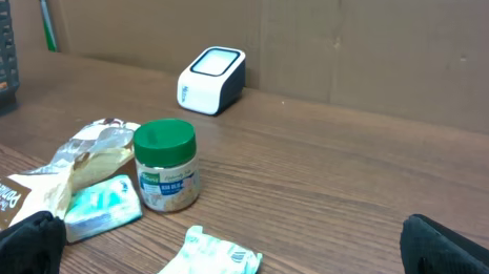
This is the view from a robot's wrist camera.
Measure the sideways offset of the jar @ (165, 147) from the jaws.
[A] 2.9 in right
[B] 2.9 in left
[B] 2.9 in left
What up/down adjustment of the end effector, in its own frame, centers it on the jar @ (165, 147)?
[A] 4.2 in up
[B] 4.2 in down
[B] 4.2 in down
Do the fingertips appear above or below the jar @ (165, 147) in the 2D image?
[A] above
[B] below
[B] below
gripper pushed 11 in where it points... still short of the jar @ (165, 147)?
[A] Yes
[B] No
[B] No
